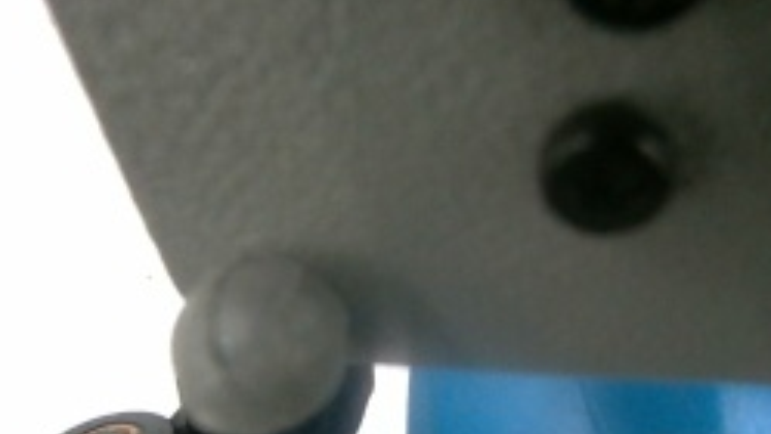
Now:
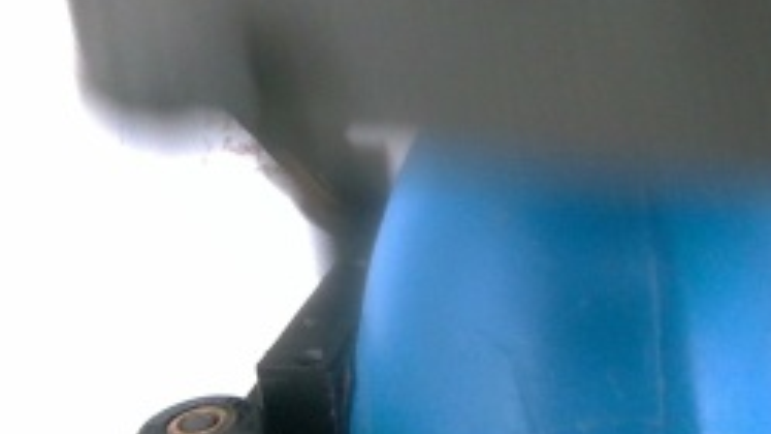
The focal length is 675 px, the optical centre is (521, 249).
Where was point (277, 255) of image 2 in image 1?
hidden
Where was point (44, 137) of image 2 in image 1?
[56, 146]
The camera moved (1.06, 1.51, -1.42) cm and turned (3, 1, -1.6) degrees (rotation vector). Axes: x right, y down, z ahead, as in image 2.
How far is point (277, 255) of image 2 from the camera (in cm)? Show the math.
In image 1: hidden, so can't triangulate
Depth by eye: about 31.2 cm
